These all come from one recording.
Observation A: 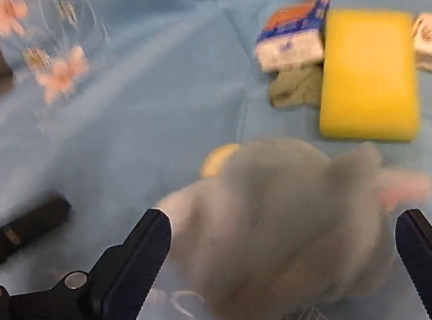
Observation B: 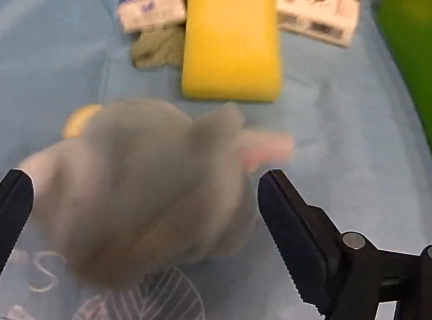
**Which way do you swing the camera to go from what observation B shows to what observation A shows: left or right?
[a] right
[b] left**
b

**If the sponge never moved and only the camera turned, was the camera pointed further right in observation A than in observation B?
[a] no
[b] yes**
a

